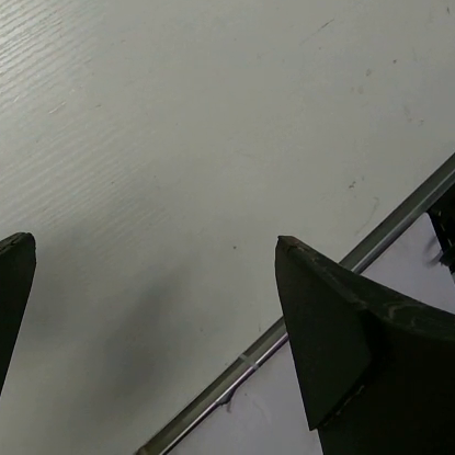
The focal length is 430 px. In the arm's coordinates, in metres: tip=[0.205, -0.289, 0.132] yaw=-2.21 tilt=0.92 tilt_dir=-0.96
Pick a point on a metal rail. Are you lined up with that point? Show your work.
Metal rail: pixel (218, 394)
Going straight down, the gripper lands at: (85, 218)
Offset right in the image ≈ 0.092 m
Offset up in the image ≈ -0.124 m
Image right, in the arm's axes = (cos(yaw), sin(yaw)) = (cos(-2.21), sin(-2.21)) = (-0.597, -0.803)
Image up, in the arm's axes = (-sin(yaw), cos(yaw)) = (0.803, -0.597)
Move = offset right × image right + offset up × image up = 0.092 × (-0.597, -0.803) + (-0.124) × (0.803, -0.597) = (-0.154, 0.000) m
Target = tip + move = (0.205, -0.289) + (-0.154, 0.000) = (0.051, -0.289) m
Distance to move = √((-0.154)² + 0.000²) = 0.154 m
Lined up (within 0.02 m)? 0.154 ≥ 0.02, so no
